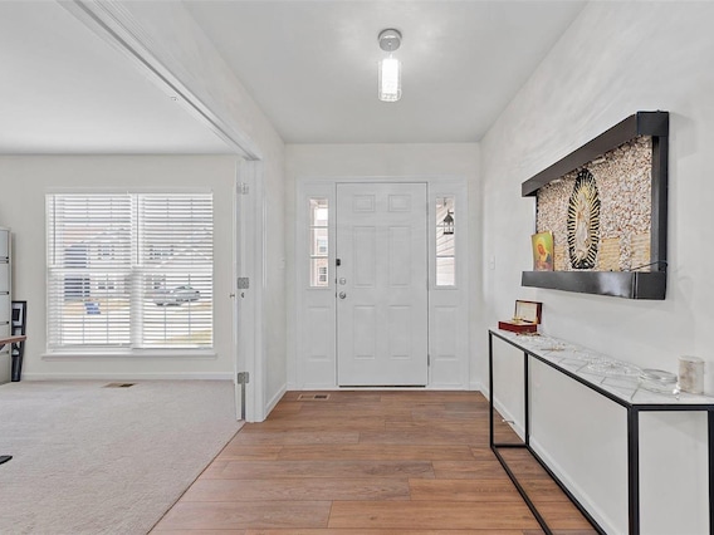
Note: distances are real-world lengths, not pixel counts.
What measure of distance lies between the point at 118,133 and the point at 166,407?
255 centimetres

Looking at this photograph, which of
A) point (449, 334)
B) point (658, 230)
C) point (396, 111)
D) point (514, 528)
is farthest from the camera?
point (449, 334)

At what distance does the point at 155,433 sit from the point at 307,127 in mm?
2718

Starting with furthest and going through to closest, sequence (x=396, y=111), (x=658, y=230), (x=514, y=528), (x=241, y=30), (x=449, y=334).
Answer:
(x=449, y=334) → (x=396, y=111) → (x=241, y=30) → (x=514, y=528) → (x=658, y=230)

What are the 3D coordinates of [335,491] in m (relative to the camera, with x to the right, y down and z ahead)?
(-0.11, 1.20, 2.19)

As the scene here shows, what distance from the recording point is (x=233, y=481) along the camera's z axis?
234 cm

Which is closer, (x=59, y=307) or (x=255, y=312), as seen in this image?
(x=255, y=312)

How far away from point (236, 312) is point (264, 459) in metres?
1.15

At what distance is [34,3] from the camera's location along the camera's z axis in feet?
6.76

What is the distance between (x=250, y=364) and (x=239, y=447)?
660 mm

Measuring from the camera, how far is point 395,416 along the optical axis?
3.30 m

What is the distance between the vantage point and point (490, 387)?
2612mm

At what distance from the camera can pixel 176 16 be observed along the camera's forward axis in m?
1.92

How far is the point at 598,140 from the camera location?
1.68 m

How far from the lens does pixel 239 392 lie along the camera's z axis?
328 cm

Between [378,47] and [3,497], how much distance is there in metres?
3.16

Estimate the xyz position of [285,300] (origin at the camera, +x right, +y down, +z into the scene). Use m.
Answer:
(-0.69, 0.33, 4.05)

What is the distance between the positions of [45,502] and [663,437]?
285 centimetres

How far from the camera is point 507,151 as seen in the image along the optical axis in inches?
124

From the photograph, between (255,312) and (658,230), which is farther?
(255,312)

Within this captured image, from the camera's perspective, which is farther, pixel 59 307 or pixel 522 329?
pixel 59 307

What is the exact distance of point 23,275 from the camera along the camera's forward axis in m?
4.70

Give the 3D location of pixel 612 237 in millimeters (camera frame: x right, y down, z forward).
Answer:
(1077, -124, 1670)
